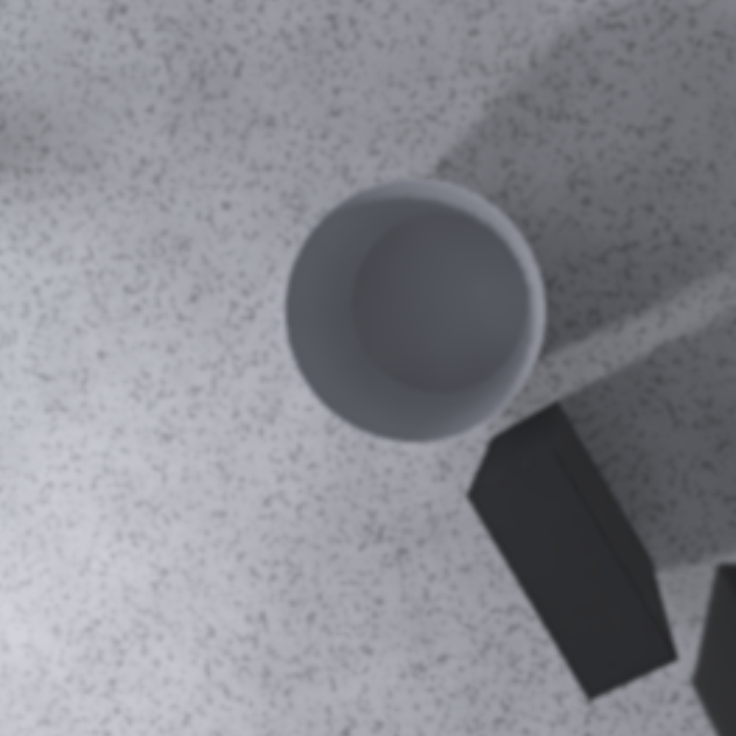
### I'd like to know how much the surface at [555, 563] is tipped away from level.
0°.

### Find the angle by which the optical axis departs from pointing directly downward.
13°.

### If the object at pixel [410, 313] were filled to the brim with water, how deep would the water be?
4 in.

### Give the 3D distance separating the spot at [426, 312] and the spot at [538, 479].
7 in.

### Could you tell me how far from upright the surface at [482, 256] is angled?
90°.

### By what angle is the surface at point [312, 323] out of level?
85°.

